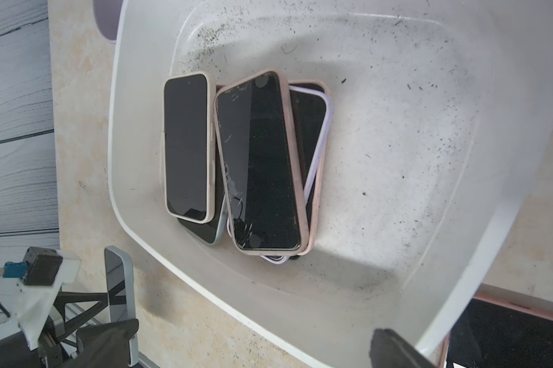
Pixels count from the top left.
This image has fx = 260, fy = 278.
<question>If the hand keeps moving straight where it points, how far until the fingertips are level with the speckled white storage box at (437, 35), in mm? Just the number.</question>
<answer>157</answer>
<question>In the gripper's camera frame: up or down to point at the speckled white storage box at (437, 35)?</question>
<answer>up</answer>
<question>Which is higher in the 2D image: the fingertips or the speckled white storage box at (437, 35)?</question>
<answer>the speckled white storage box at (437, 35)</answer>
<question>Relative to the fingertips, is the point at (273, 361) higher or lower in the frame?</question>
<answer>lower</answer>
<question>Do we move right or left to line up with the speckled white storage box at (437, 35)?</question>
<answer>right</answer>
